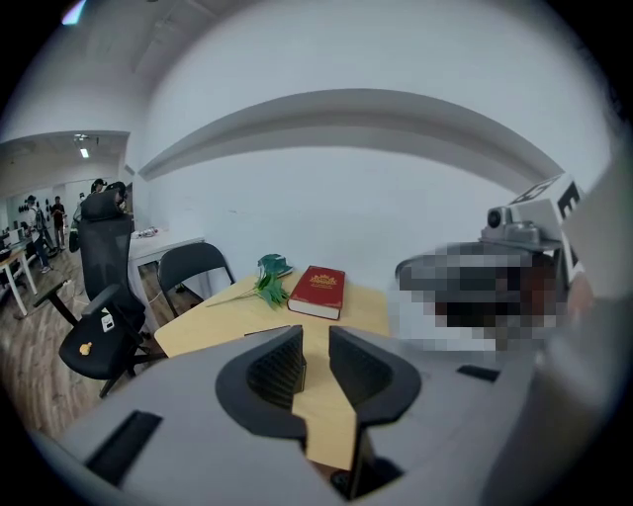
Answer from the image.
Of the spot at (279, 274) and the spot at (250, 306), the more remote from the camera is the spot at (279, 274).
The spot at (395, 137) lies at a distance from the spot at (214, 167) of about 1075 millimeters.
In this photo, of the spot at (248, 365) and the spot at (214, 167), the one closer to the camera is the spot at (248, 365).
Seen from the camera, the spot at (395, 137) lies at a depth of 465 millimeters.
